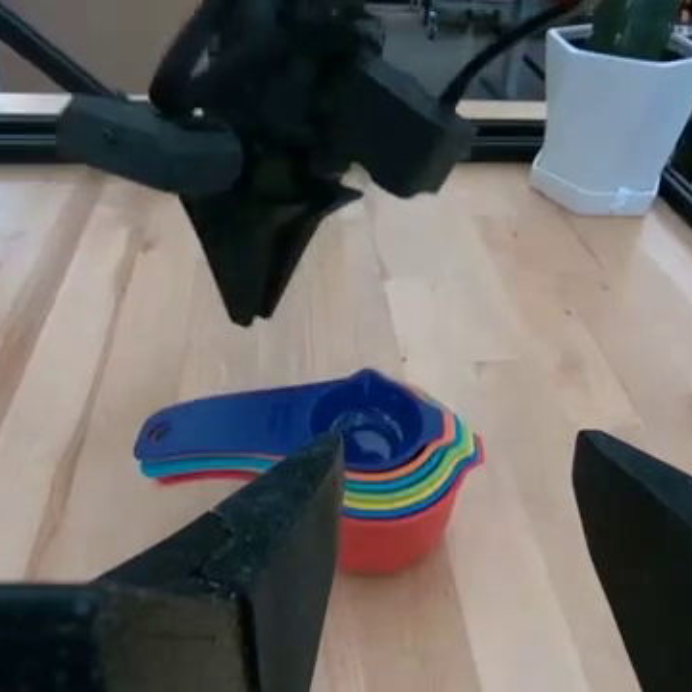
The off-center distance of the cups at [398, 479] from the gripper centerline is 0.010 metres left.
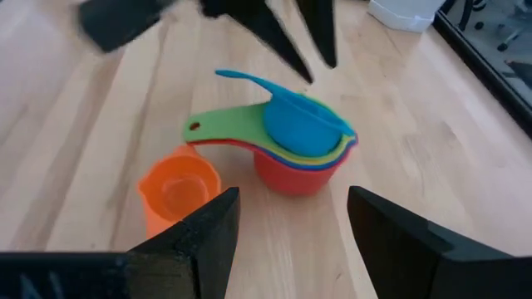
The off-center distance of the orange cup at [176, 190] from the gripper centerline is 0.089 metres left.
